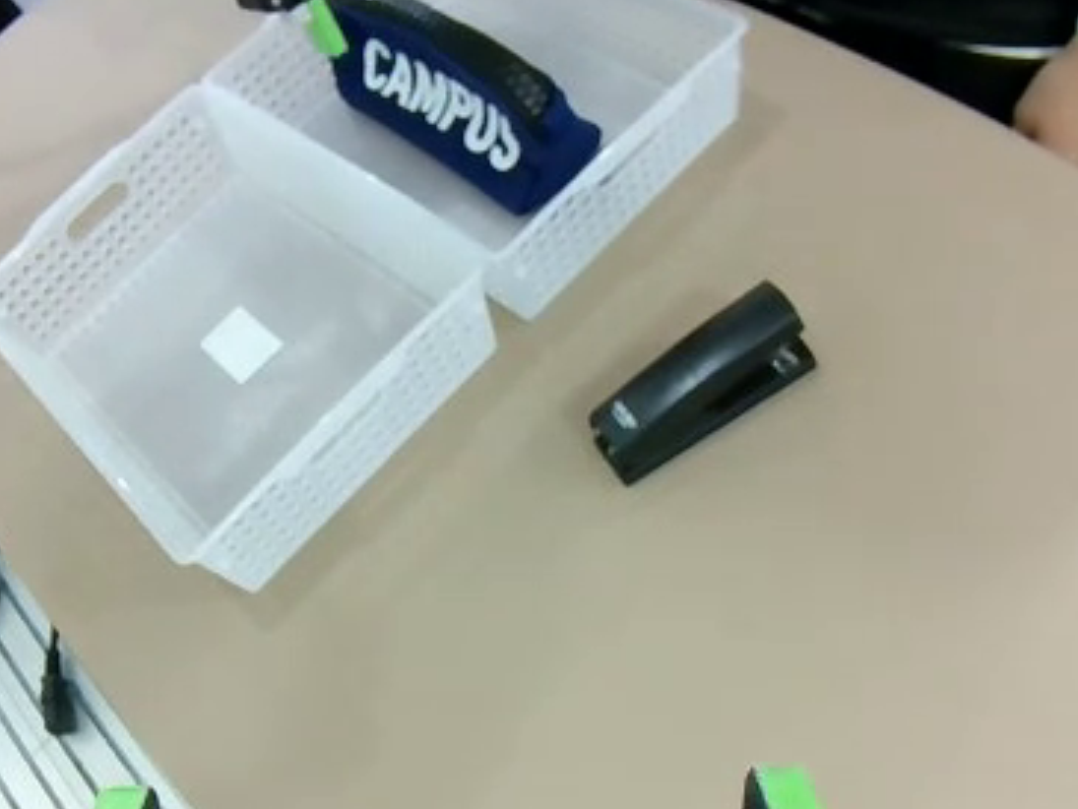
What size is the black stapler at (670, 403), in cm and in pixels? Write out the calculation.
Physical size ≈ 11.6 cm
Edges: (600, 450), (799, 318)
Apparent size = √((799 − 600)² + (450 − 318)²) = 239 px
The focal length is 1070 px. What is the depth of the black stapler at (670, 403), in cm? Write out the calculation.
Distance = focal length × physical size / apparent size = 1070 × 11.6 / 239 = 51.9 cm
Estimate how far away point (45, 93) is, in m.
0.86
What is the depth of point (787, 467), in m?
0.51
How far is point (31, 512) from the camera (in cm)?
64.5
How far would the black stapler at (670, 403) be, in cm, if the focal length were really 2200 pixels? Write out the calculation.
Distance = focal length × physical size / apparent size = 2200 × 11.6 / 239 = 106.8 cm
